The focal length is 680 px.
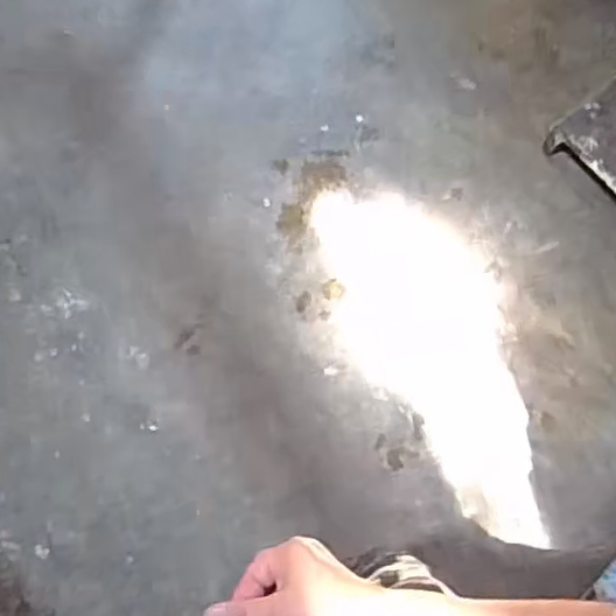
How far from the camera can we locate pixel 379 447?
4.200 feet

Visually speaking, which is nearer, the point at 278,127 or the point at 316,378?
the point at 316,378

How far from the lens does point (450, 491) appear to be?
4.160ft

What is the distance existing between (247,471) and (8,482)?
431 millimetres

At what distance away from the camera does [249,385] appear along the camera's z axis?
1292 millimetres

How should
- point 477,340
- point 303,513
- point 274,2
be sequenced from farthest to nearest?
point 274,2 > point 477,340 > point 303,513

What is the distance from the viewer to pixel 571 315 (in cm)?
138.2

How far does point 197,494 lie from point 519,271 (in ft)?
2.508

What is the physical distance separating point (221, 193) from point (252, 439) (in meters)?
0.512

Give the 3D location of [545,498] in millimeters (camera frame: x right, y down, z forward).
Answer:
(434, 348, 1271)

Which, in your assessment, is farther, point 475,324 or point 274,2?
point 274,2

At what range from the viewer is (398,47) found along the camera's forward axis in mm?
1533

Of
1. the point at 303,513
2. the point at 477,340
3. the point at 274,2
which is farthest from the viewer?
the point at 274,2

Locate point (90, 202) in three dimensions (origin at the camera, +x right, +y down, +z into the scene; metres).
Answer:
(-0.453, -0.221, 1.417)

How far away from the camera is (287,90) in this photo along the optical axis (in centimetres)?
148.6

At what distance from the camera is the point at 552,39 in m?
1.521

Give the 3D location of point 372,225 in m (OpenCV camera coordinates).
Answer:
(0.135, -0.172, 1.421)

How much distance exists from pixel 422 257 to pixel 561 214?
0.987 feet

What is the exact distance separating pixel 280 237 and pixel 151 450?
1.592 ft

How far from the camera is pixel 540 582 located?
1224 mm

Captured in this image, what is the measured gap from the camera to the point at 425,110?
151.4 cm

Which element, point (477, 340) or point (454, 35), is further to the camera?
point (454, 35)

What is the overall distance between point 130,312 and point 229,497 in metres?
0.407
